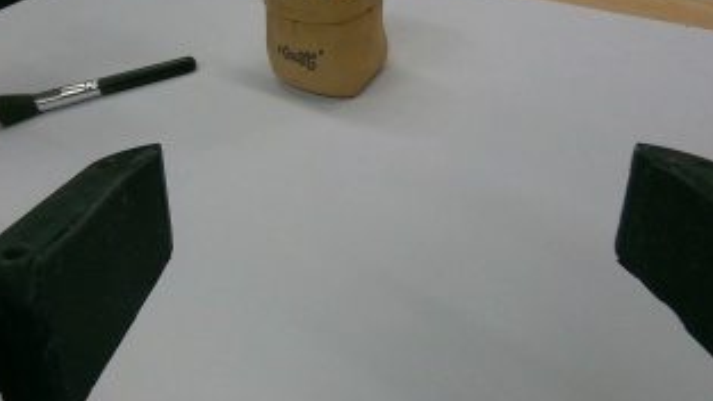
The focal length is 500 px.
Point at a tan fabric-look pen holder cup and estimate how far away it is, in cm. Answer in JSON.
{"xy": [326, 28], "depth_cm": 30.2}
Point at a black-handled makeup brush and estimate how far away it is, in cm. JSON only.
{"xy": [14, 105], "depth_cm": 35.7}
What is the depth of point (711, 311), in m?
0.07
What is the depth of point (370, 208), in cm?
26.2
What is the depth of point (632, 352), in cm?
19.1
